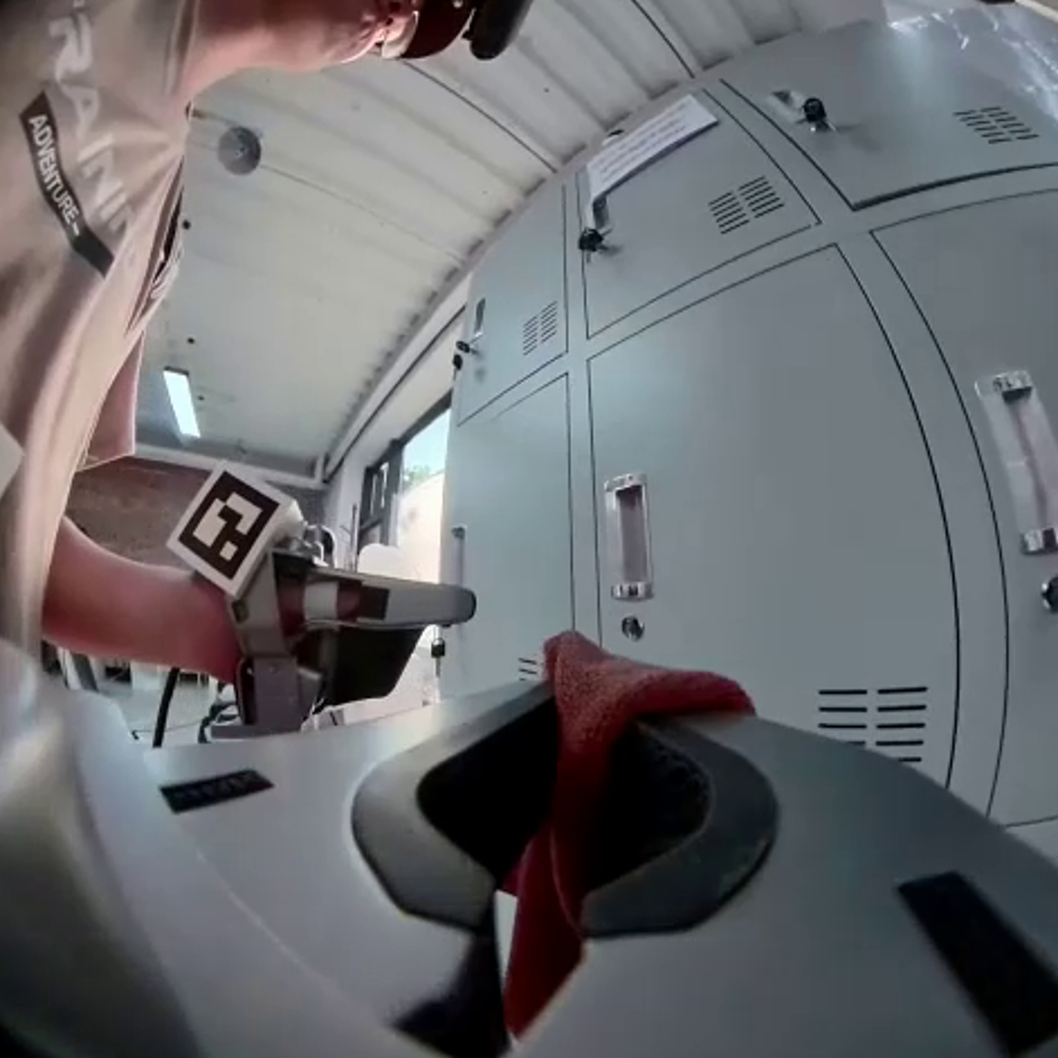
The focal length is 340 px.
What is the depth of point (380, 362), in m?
2.388
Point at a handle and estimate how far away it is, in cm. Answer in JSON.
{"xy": [627, 508], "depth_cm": 29.3}
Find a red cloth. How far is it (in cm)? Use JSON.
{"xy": [603, 690], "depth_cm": 8.5}
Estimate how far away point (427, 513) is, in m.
2.363
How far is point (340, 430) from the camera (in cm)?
324.1
